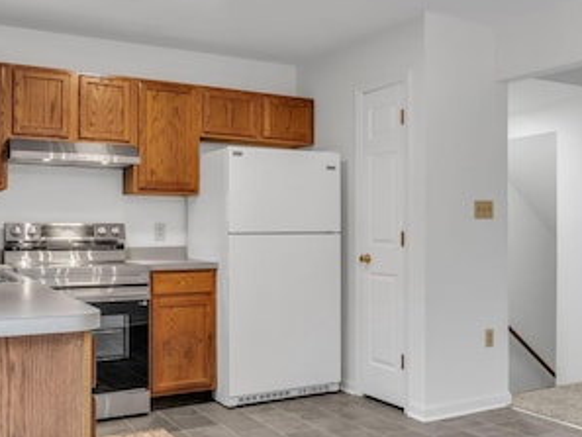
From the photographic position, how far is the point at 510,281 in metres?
6.74

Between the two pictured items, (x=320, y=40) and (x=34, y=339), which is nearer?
(x=34, y=339)

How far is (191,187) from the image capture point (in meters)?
4.83

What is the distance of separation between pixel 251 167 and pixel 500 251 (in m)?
1.68

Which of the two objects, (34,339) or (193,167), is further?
(193,167)

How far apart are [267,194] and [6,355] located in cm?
291

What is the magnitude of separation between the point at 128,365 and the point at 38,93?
1766 mm

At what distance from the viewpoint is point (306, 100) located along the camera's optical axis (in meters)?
5.18

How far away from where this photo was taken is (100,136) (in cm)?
455

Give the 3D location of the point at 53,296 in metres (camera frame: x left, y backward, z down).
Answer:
(0.72, -2.18, 0.24)

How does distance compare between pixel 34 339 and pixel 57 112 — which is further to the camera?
pixel 57 112

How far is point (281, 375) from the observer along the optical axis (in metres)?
4.52

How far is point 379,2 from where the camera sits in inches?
155

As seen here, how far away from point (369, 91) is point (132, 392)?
2.44 metres

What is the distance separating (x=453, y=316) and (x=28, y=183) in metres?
2.87

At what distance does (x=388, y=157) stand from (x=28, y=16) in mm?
2366

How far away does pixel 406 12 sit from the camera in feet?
13.4

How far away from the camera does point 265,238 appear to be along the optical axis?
4.51 metres

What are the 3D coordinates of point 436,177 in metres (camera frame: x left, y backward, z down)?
(-0.87, -4.09, -0.24)

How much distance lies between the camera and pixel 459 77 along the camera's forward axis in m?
4.20

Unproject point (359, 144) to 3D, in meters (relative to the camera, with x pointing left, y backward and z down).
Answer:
(-0.47, -4.67, -0.50)
